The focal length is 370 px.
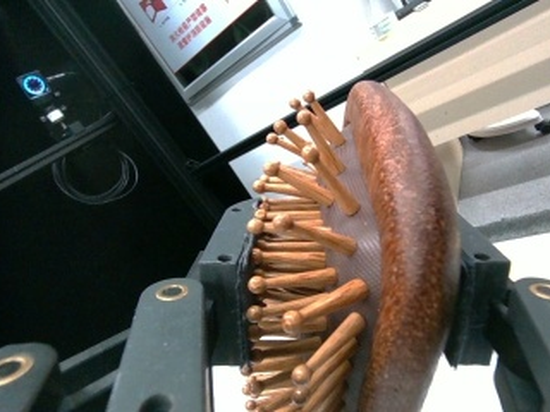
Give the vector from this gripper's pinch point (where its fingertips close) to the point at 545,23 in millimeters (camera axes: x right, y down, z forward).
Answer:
(707, -497, 828)

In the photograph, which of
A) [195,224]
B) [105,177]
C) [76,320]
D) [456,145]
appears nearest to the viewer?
[76,320]

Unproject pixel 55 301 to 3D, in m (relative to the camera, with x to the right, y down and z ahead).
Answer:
(-0.676, 0.296, 1.205)

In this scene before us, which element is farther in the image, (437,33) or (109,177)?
(109,177)

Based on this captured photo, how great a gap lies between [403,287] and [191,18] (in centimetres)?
149.3

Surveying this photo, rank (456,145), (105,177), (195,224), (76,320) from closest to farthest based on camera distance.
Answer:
(76,320)
(105,177)
(195,224)
(456,145)

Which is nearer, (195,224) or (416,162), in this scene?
(416,162)

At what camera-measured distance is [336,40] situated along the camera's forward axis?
118.5 cm

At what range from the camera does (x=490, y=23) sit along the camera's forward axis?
29.57 inches

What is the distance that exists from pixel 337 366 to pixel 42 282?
133.6cm

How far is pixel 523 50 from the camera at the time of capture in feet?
3.28

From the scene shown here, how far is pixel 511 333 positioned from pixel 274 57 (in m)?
1.36

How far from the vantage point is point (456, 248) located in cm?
6.7

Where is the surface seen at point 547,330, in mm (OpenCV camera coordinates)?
(45, 21, 59)

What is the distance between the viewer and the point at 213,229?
154.1 cm

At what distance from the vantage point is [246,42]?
4.312ft

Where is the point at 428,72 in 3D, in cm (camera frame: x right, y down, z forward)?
(48.6, -42.1, 114.1)

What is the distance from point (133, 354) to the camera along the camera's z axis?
0.198ft

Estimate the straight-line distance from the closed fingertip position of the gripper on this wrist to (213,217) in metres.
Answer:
1.40

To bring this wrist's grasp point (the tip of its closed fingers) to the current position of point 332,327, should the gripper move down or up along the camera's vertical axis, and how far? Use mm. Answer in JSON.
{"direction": "down", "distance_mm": 21}

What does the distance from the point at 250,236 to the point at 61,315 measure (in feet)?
4.37

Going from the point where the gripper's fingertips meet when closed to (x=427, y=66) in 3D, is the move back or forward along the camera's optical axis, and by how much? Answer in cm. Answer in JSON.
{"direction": "forward", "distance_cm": 102.0}

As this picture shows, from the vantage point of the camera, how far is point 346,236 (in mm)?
88

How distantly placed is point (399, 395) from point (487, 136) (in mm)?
1876

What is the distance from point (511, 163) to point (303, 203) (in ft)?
5.43

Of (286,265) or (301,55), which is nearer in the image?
(286,265)

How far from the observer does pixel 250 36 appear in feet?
4.25
